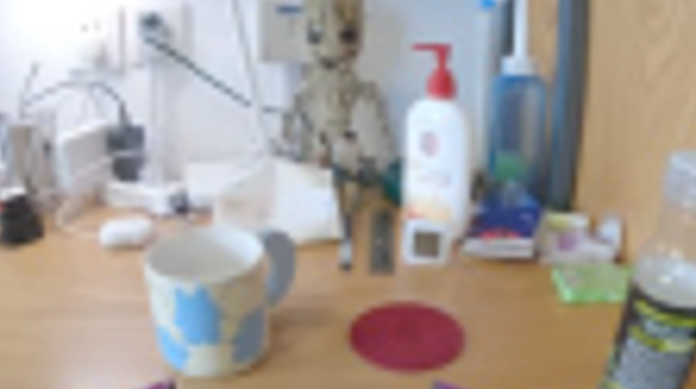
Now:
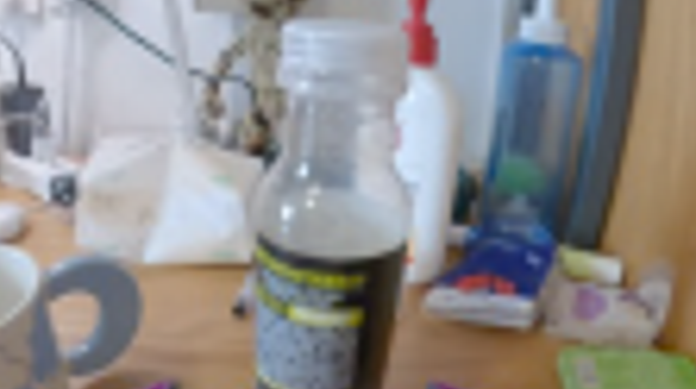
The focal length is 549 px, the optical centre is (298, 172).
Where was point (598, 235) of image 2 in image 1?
[569, 198]
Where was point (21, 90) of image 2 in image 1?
[126, 130]
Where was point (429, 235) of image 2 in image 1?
[458, 210]
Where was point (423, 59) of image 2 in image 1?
[447, 94]
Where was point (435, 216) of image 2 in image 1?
[461, 197]
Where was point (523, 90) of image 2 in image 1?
[508, 108]
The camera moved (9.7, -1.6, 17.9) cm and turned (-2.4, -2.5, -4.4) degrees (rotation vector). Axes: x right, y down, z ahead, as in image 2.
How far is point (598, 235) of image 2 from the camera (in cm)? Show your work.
In image 1: (569, 198)
Lens distortion: too large to triangulate
Depth by eye: about 40.1 cm
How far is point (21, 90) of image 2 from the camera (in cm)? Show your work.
In image 1: (126, 130)
Lens distortion: too large to triangulate
Depth by eye: about 48.9 cm
